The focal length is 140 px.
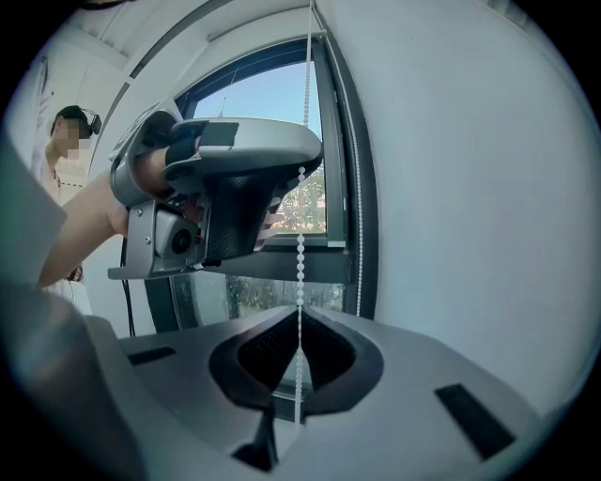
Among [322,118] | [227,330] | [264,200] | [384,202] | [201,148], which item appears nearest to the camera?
[227,330]

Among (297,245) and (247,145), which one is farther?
(297,245)

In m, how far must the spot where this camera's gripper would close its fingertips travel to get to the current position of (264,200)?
0.088

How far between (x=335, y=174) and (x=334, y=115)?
0.483 ft

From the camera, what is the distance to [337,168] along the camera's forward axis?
0.817ft

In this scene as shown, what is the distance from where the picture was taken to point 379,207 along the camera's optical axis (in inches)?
7.79

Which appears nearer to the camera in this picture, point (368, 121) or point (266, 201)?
point (266, 201)

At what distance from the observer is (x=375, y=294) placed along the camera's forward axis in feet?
0.657

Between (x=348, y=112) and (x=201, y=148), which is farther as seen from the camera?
(x=348, y=112)

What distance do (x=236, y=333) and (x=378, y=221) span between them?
0.221 m

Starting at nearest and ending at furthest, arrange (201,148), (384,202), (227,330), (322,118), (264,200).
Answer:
(227,330)
(201,148)
(264,200)
(384,202)
(322,118)

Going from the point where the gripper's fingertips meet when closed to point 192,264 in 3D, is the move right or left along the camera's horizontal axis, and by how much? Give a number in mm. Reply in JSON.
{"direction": "left", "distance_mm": 97}

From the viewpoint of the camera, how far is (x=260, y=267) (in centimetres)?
29.6

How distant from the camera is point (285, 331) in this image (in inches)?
2.66

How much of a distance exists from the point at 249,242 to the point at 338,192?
0.632 feet

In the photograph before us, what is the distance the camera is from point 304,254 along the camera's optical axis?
0.902ft

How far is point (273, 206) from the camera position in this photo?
4.76 inches

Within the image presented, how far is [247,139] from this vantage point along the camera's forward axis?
3.21 inches

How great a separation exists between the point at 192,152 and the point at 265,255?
236 mm

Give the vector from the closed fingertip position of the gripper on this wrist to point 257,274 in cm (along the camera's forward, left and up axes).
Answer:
(19.2, 8.9, -2.7)

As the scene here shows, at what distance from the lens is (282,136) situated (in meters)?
0.089

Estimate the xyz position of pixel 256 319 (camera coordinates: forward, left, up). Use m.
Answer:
(0.062, 0.022, -0.040)

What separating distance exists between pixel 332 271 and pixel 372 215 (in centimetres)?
12.6

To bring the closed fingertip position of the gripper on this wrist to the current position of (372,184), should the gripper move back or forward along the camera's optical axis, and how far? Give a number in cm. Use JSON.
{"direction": "forward", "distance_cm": 9.6}

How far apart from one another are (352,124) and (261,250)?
0.304 m

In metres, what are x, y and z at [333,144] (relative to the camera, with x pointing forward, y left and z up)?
(0.250, -0.064, 0.188)

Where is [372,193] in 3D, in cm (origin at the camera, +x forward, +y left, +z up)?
(20.3, -11.0, 6.9)
